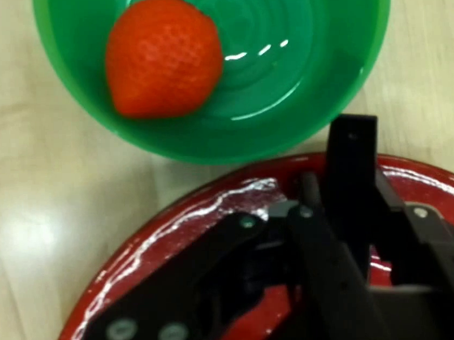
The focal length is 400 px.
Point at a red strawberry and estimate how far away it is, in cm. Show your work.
Location: (164, 56)
Edges: (105, 60), (222, 53)
Size in pixels = sqrt((222 - 105)^2 + (60 - 53)^2) = 117 px
Real size: about 4.3 cm
Depth = focal length * real size / size in pixels = 400 * 4.3 / 117 = 14.7 cm
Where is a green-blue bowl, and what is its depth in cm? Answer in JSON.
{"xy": [301, 92], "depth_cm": 18.1}
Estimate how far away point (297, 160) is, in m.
0.178
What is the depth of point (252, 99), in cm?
18.4
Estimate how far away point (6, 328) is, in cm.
19.5
